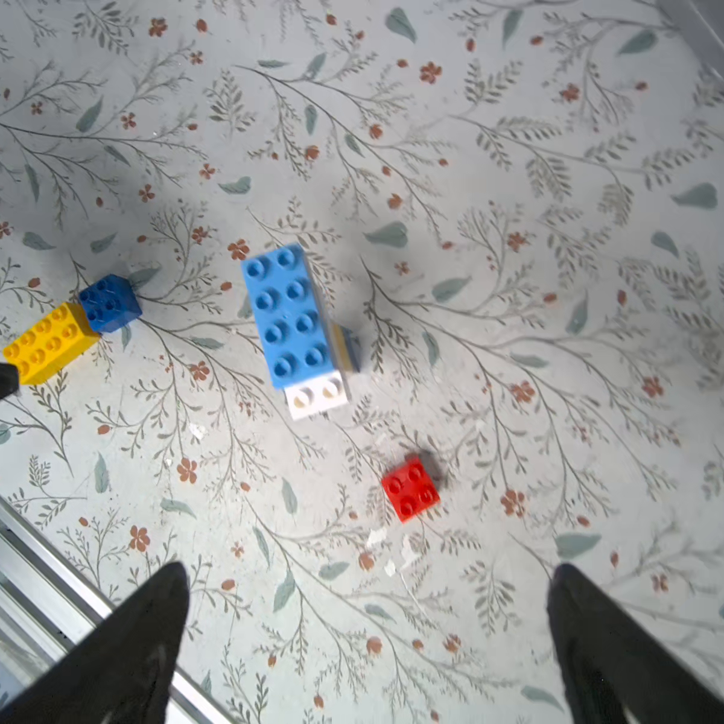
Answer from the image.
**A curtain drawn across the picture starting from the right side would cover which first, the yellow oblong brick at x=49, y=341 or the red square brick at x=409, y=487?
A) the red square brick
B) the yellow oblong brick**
A

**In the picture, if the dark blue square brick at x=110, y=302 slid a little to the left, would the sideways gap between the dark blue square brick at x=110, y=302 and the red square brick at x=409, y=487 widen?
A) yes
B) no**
A

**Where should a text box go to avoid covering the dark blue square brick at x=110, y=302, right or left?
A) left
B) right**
B

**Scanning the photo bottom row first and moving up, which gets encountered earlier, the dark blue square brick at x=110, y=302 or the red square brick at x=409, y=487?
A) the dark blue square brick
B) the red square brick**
B

